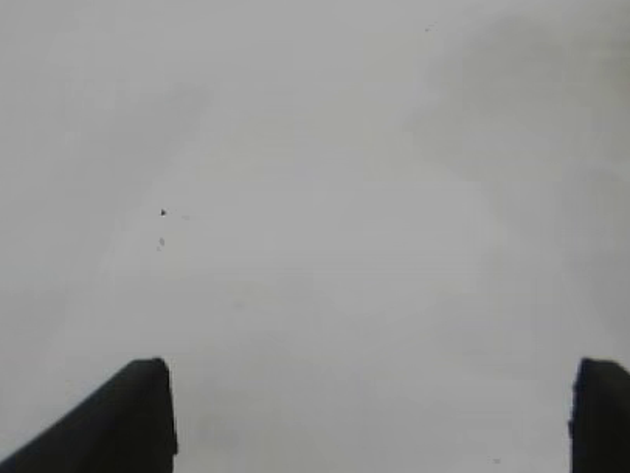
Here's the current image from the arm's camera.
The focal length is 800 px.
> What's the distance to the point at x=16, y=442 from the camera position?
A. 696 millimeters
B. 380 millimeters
B.
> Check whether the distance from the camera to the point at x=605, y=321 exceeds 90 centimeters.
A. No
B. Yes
A.
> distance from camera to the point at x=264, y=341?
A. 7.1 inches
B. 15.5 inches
B.
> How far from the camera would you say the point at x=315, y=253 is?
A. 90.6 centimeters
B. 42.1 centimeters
B.
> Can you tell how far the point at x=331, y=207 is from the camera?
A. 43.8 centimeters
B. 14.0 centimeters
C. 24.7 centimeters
A.
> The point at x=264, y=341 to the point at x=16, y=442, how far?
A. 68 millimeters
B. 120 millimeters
B.
